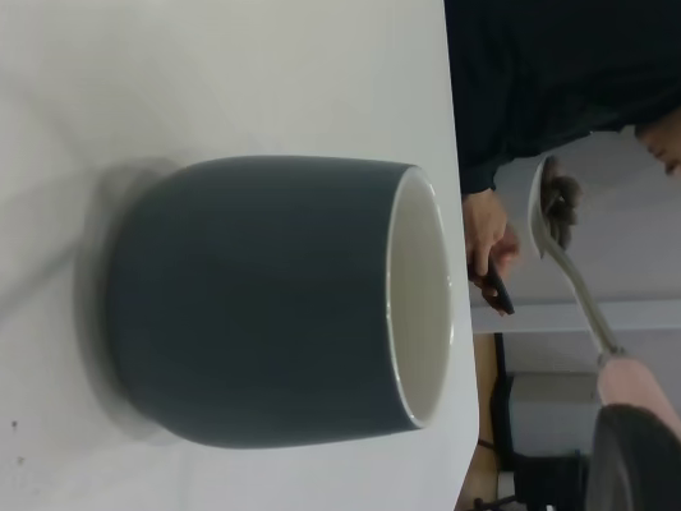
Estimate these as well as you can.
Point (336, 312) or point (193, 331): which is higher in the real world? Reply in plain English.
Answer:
Of point (336, 312) and point (193, 331), point (336, 312) is higher.
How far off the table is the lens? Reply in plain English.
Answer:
The camera is 14.6 cm above the table.
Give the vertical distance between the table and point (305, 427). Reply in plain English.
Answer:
Measured up from the table, point (305, 427) is at 6.0 cm.
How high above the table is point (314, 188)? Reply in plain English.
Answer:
Point (314, 188) is 6.9 cm above the table.
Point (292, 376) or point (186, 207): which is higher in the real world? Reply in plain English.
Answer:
Of point (292, 376) and point (186, 207), point (292, 376) is higher.
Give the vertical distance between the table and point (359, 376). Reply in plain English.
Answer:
Relative to the table, the height of point (359, 376) is 8.0 cm.
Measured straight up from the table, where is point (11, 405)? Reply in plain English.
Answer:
Measured up from the table, point (11, 405) is at 0.0 cm.
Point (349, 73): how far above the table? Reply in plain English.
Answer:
Point (349, 73) is 0.0 cm above the table.
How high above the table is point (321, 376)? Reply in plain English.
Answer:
Measured up from the table, point (321, 376) is at 7.0 cm.
